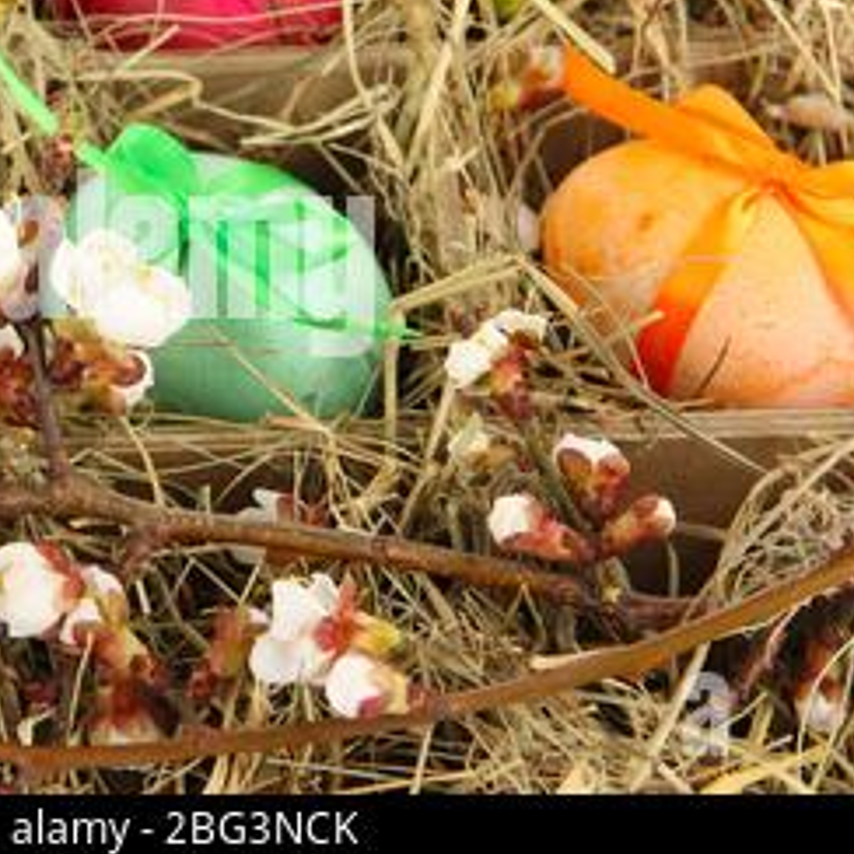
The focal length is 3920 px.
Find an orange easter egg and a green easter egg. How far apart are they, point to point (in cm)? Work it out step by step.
Orange easter egg: at (747, 302), depth ≈ 61.5 cm
Green easter egg: at (250, 316), depth ≈ 60.3 cm
Offset in the image plane ≈ 7.8 cm
Depth offset = 61.5 − 60.3 = 1.2 cm
Total distance = √(offset in the image plane² + depth offset²) = √(7.8² + 1.2²) = 7.9 cm
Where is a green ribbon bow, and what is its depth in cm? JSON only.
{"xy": [218, 211], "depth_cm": 60.5}
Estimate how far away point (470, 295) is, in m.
0.612
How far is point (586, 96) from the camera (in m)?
0.637
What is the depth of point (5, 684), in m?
0.582
